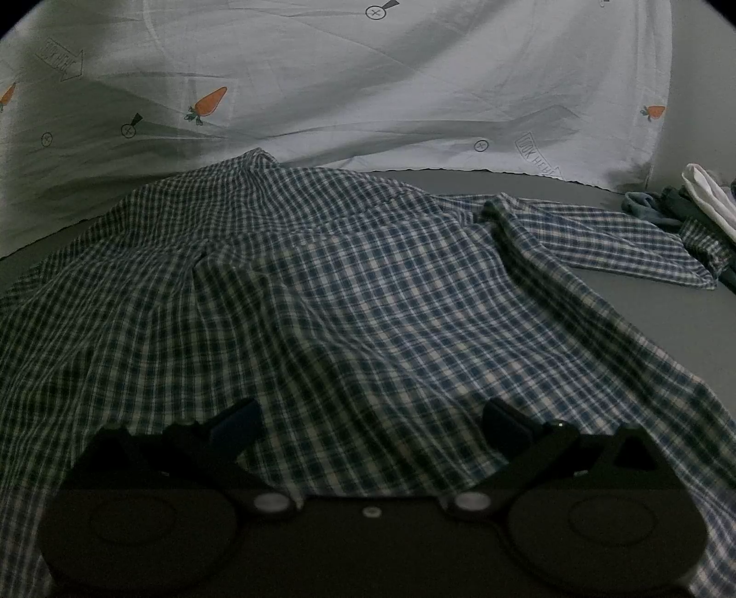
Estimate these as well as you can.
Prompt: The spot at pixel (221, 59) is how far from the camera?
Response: roughly 0.321 m

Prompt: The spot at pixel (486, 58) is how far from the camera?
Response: roughly 0.388 m

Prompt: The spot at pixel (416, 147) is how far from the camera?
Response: roughly 0.471 m

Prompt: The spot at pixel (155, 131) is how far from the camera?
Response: roughly 0.360 m

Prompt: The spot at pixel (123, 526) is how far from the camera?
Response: roughly 0.039 m

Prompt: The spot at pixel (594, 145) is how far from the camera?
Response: roughly 0.491 m

